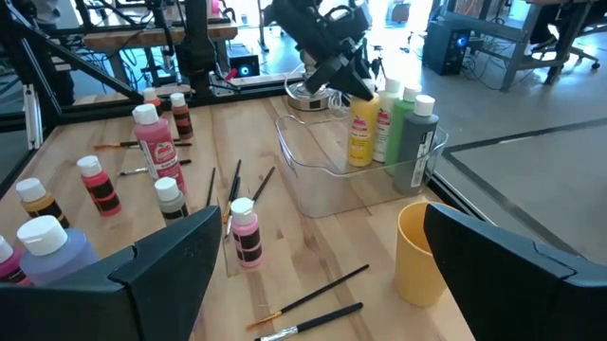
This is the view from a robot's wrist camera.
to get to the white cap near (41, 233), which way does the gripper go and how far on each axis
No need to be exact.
left: 222 millimeters, then down: 80 millimeters, then forward: 116 millimeters
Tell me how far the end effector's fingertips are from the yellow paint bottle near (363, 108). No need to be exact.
~440 millimeters
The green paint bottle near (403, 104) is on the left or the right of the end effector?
right
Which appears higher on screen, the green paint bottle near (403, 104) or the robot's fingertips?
the green paint bottle near (403, 104)
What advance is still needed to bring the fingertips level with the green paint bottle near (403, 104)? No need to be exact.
~398 millimeters
